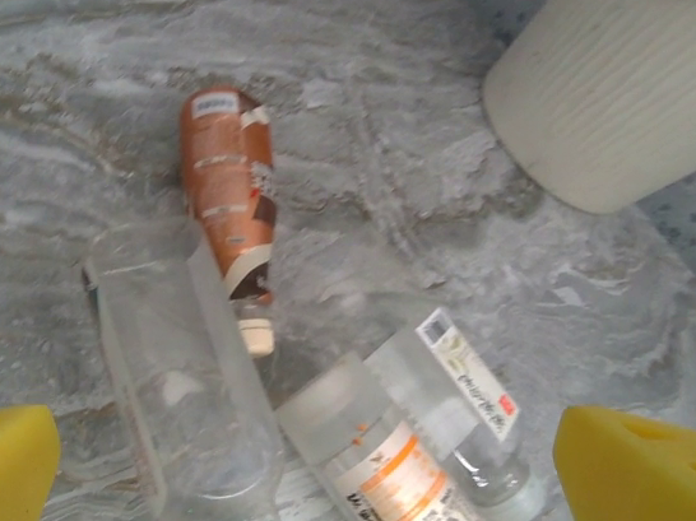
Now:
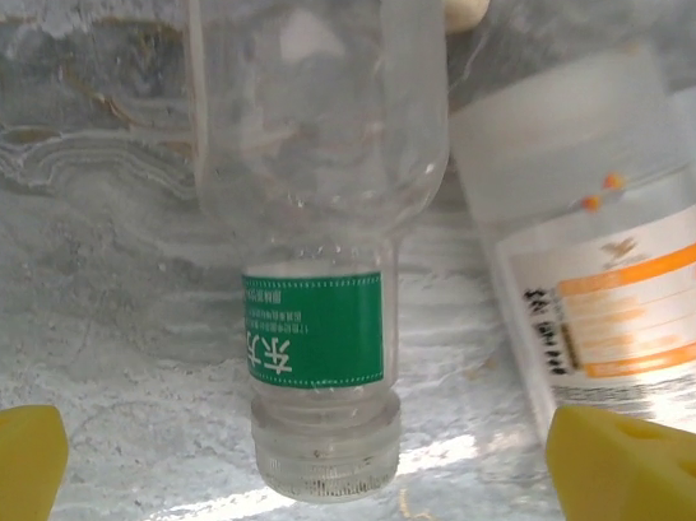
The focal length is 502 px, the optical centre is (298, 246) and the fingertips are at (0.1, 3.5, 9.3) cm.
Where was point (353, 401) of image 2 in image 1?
out of view
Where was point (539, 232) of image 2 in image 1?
[340, 462]
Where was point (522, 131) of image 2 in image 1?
[314, 412]
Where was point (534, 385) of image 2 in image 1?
out of view
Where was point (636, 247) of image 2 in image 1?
[384, 455]
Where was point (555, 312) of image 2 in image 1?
[364, 503]
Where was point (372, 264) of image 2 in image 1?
[264, 518]
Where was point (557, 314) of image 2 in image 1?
[366, 503]
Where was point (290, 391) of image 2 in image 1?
out of view
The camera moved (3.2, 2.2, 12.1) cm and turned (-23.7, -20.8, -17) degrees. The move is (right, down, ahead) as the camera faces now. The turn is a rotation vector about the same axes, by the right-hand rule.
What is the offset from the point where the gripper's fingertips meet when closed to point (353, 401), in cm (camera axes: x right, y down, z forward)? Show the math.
Same point in image 1: out of view, so can't triangulate
Estimated depth ≈ 12.0 cm
Right of the camera = (x − centre x) × depth ÷ focal length = (353 − 298) × 12.0 ÷ 502 = 1.3 cm
Down from the camera = (y − centre y) × depth ÷ focal length = (401 − 246) × 12.0 ÷ 502 = 3.7 cm
From the fingertips = (right, down, depth) − fingertips = (1.3, 3.7, 12.0) − (0.1, 3.5, 9.3) = (1.2, 0.2, 2.7) cm
Between the fingers? no
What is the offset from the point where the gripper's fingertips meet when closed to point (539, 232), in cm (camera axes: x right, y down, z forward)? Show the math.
Same point in image 1: (340, 462)
Lens distortion: small
With the camera's turn undone = (340, 462) rotated by (23.7, 20.8, 17) degrees = (488, 281)
Shift in x = 488 − 539 = -51 px
Pixels from centre = 488 − 298 = 190 px
Depth = (focal length × move right − pixels from centre × move ahead) ÷ shift = (502 × 3.2 − 190 × 12.1) ÷ (-51) = (1606.4 − 2299) ÷ (-51) = -692.6 ÷ (-51) = 13.6 cm
Right of the camera = (x − centre x) × depth ÷ focal length = (539 − 298) × 13.6 ÷ 502 = 6.5 cm
Down from the camera = (y − centre y) × depth ÷ focal length = (232 − 246) × 13.6 ÷ 502 = -0.4 cm
From the fingertips = (right, down, depth) − fingertips = (6.5, -0.4, 13.6) − (0.1, 3.5, 9.3) = (6.4, -3.9, 4.3) cm
Between the fingers? no
